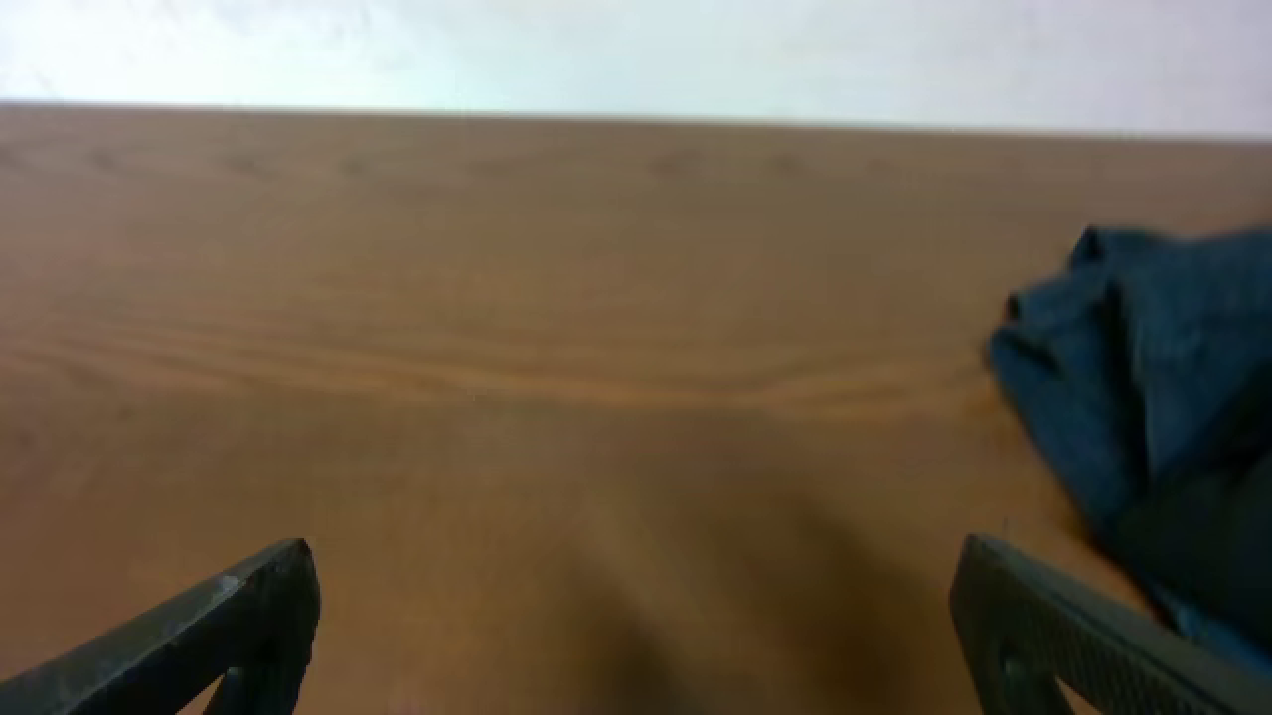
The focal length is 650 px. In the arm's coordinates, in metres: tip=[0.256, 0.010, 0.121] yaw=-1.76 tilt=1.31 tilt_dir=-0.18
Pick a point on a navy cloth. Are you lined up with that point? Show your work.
Navy cloth: pixel (1133, 344)
Spot straight below the gripper: below the picture
Offset right in the picture ≈ 0.203 m
Offset up in the picture ≈ 0.155 m
Picture right, in the arm's axes = (cos(yaw), sin(yaw)) = (cos(-1.76), sin(-1.76)) = (-0.188, -0.982)
Picture up, in the arm's axes = (-sin(yaw), cos(yaw)) = (0.982, -0.188)
Move = offset right · picture right + offset up · picture up = 0.203 · (-0.188, -0.982) + 0.155 · (0.982, -0.188) = (0.114, -0.228) m
Target = tip + move = (0.256, 0.010) + (0.114, -0.228) = (0.370, -0.218) m
Distance to move = √(0.114² + (-0.228)²) = 0.255 m
Lined up (within 0.02 m)? 0.255 ≥ 0.02, so no
